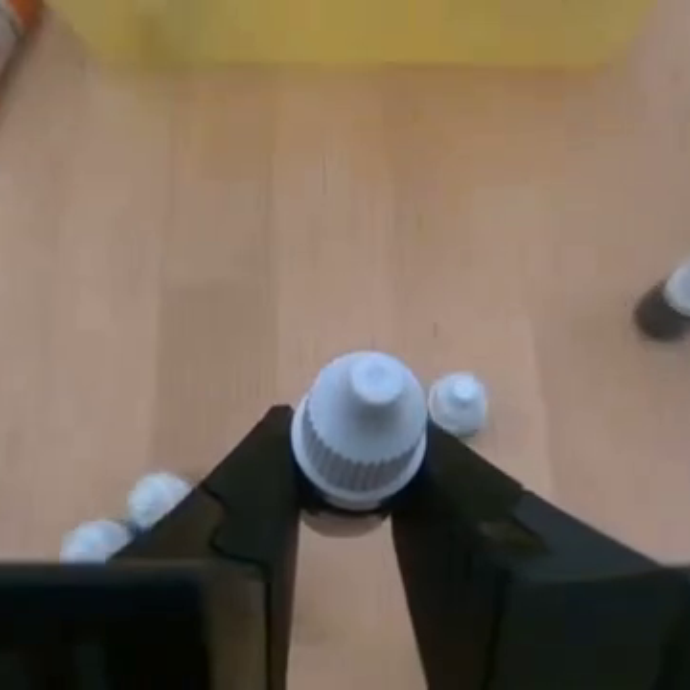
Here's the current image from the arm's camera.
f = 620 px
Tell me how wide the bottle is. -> 1.9cm
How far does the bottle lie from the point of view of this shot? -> 7.4cm
